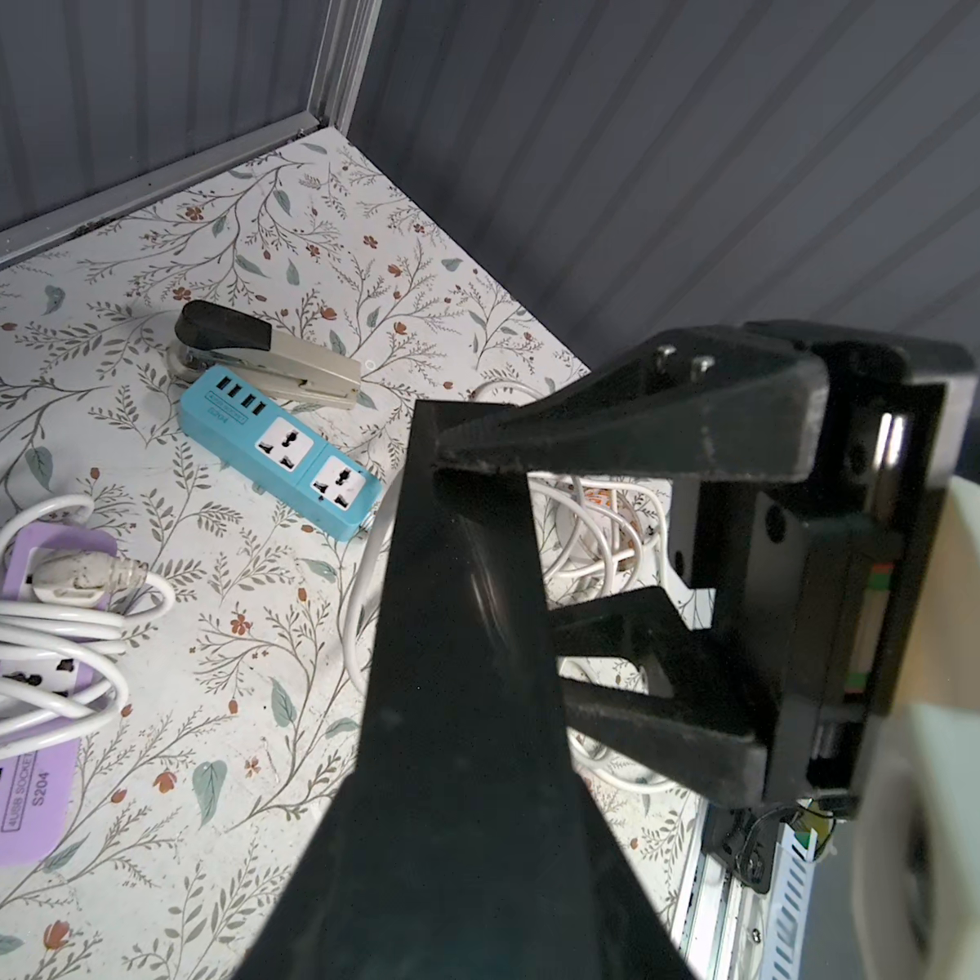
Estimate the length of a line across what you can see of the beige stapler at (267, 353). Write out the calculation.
True span ≈ 14.2 cm
Endpoints: (175, 338), (360, 369)
Span in the image = √((360 − 175)² + (369 − 338)²) = 188 px
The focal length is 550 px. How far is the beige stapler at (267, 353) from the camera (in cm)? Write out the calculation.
Depth = focal length × true span / span in the image = 550 × 14.2 / 188 = 41.5 cm
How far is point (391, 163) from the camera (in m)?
0.688
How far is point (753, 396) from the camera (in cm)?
9.8
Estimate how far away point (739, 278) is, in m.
0.565
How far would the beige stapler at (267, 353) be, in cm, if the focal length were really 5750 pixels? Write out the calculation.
Depth = focal length × true span / span in the image = 5750 × 14.2 / 188 = 434.3 cm
